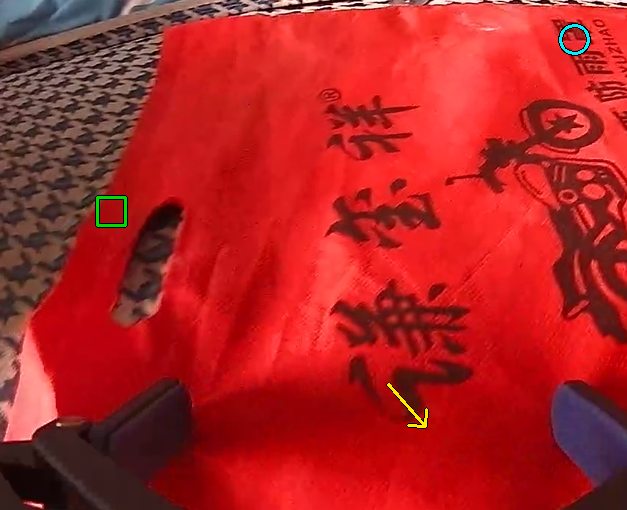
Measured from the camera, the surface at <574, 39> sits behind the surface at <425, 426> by fifteen centimetres.
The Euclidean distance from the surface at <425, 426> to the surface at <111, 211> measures sixteen centimetres.
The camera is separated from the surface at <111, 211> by twenty-three centimetres.
